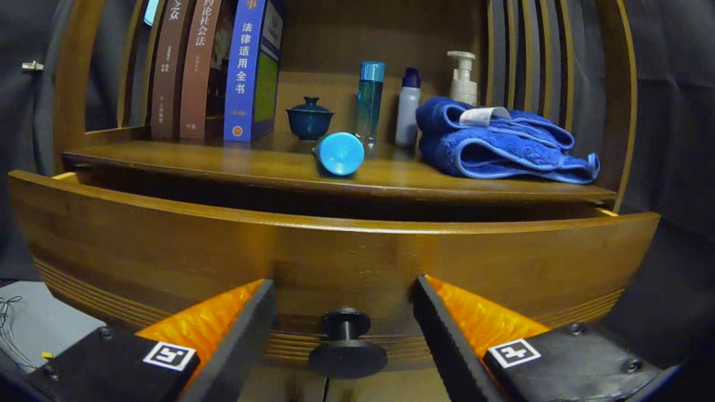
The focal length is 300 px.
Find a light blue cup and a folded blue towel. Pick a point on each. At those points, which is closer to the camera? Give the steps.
Light blue cup: pixel (340, 153), depth ≈ 20.6 cm
Folded blue towel: pixel (498, 143), depth ≈ 23.5 cm
Comparison: 20.6 < 23.5
Closer to the camera: light blue cup
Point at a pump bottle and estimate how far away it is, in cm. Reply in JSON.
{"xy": [464, 77], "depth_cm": 42.7}
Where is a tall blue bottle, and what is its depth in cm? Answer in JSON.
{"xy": [370, 100], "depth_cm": 42.6}
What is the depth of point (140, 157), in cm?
20.9
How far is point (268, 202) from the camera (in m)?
0.20
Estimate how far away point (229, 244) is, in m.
0.14
